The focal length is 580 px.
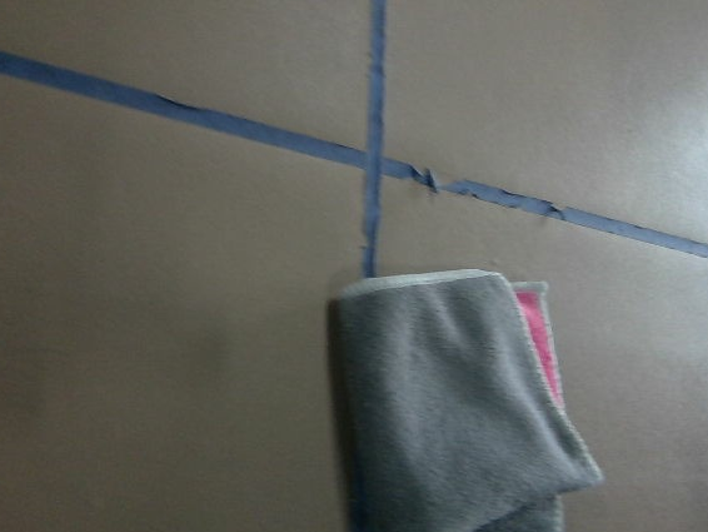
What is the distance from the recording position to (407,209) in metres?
0.319

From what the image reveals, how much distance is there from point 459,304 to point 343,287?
0.212 ft

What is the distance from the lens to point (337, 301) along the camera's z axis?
0.290 m

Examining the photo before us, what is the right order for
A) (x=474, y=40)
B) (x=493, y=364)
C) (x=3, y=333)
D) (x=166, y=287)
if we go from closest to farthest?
(x=3, y=333) < (x=166, y=287) < (x=493, y=364) < (x=474, y=40)

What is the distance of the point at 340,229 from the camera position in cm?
29.9

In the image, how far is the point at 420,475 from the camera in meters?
0.277

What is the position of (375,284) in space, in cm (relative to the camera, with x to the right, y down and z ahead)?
(1.1, 0.9, 29.4)

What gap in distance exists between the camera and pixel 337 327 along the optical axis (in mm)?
287

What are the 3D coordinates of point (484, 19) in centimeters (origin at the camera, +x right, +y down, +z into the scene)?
(8.4, -15.9, 37.3)

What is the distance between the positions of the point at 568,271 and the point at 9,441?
305 mm

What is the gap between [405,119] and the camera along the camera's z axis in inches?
13.03

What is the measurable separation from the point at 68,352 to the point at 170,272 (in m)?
0.052

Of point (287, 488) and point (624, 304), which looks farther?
point (624, 304)

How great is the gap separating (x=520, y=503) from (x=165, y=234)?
0.713 ft

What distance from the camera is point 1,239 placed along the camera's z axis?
0.768ft

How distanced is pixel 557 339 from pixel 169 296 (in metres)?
0.224

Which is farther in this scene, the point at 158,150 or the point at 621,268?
the point at 621,268

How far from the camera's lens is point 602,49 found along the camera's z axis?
419mm

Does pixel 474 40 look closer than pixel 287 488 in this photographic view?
No

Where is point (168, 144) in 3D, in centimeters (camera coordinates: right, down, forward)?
(-8.6, -5.6, 27.0)

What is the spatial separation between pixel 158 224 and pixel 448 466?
6.99 inches

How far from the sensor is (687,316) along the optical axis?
0.401 m

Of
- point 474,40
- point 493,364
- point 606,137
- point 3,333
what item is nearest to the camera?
point 3,333
